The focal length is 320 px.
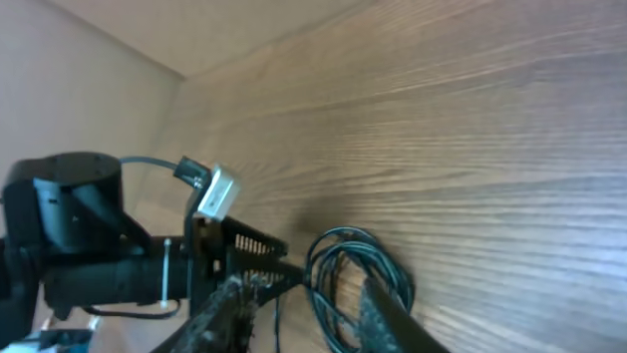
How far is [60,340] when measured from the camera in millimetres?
818

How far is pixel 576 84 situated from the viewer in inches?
9.96

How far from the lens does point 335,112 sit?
0.443 m

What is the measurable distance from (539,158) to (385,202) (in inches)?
5.58

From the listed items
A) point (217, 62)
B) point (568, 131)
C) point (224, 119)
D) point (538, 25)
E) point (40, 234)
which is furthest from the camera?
point (217, 62)

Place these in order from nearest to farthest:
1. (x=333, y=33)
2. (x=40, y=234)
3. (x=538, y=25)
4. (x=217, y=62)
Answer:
1. (x=40, y=234)
2. (x=538, y=25)
3. (x=333, y=33)
4. (x=217, y=62)

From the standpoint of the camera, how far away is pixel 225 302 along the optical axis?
0.073 m

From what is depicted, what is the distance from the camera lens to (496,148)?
0.280 m

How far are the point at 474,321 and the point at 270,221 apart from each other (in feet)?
0.956

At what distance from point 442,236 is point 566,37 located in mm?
195

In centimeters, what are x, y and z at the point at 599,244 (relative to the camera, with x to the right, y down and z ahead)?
(19.1, 4.6, 21.6)

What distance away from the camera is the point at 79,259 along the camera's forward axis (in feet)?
0.812

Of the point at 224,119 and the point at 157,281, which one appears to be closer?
the point at 157,281

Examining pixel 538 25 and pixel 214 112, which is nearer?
pixel 538 25

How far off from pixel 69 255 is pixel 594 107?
1.344 feet

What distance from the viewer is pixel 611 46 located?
9.63 inches

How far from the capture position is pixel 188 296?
0.272m

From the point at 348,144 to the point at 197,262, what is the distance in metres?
0.229

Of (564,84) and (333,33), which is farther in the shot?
(333,33)

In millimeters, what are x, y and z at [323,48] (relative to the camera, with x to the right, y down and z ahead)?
(16, -202, 508)

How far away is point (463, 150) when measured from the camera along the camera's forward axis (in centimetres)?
30.1

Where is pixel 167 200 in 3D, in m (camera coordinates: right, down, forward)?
(-0.352, 0.059, 0.775)

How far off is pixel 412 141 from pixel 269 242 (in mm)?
186
